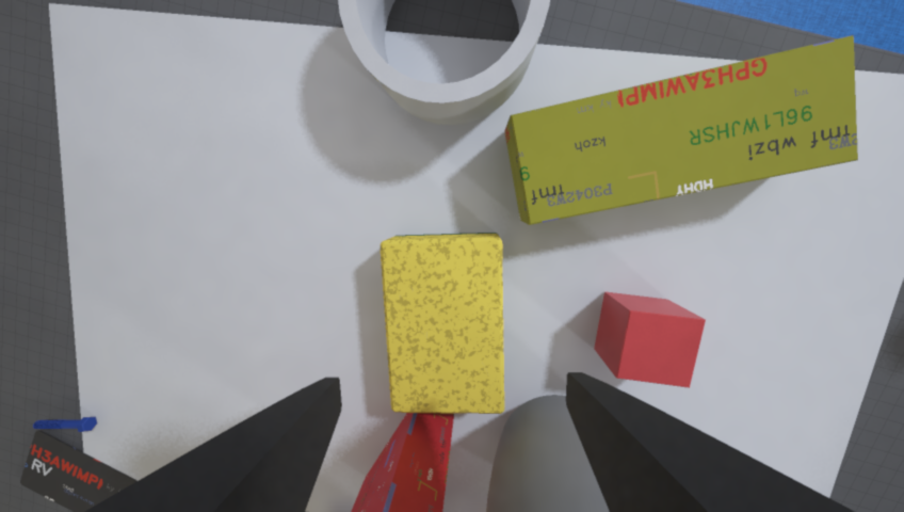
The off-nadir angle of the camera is 10°.
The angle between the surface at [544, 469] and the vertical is 4°.
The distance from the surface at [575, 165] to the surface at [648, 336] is 9 cm.
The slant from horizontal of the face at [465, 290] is 0°.
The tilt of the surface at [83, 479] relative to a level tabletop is 0°.
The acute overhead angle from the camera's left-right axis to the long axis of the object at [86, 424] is 4°.
